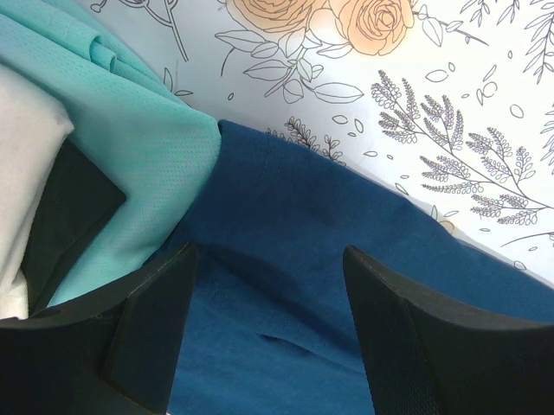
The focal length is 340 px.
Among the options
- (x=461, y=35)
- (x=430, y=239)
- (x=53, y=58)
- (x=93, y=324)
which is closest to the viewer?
(x=93, y=324)

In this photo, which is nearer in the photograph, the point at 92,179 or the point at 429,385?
the point at 429,385

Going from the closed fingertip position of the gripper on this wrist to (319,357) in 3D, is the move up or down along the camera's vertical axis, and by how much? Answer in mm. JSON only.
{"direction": "down", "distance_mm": 66}

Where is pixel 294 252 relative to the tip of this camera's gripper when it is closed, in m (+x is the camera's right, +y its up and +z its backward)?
(0.013, -0.002, -0.016)

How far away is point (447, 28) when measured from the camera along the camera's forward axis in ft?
0.427

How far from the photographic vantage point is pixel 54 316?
0.069 metres

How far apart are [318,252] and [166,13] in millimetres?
121

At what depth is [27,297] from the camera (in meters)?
0.159

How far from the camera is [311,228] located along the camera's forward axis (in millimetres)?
161

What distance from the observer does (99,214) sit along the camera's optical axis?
5.63 inches

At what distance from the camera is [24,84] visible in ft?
0.372

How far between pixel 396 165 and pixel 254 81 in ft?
0.242

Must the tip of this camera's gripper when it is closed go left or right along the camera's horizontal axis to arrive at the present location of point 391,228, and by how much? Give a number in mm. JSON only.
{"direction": "right", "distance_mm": 60}

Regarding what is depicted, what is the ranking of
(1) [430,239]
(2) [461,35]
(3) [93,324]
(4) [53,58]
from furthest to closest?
1. (1) [430,239]
2. (2) [461,35]
3. (4) [53,58]
4. (3) [93,324]

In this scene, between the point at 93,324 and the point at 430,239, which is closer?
the point at 93,324

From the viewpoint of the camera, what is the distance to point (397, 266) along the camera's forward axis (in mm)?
170

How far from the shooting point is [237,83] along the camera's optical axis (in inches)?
5.55

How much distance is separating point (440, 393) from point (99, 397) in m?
0.071

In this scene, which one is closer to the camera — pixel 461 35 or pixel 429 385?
pixel 429 385

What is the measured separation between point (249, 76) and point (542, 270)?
0.595 ft

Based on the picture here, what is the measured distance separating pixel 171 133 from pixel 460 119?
4.77 inches

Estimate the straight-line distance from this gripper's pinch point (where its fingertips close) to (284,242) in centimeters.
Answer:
1.6

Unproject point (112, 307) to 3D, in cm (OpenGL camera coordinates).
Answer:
(-3.6, -2.2, -7.8)

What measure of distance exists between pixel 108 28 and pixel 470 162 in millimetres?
165

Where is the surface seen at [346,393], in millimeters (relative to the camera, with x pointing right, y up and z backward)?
(48, -114, -210)

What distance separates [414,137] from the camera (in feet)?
0.490

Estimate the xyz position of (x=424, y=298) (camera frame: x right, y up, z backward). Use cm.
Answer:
(3.9, -2.2, -8.6)
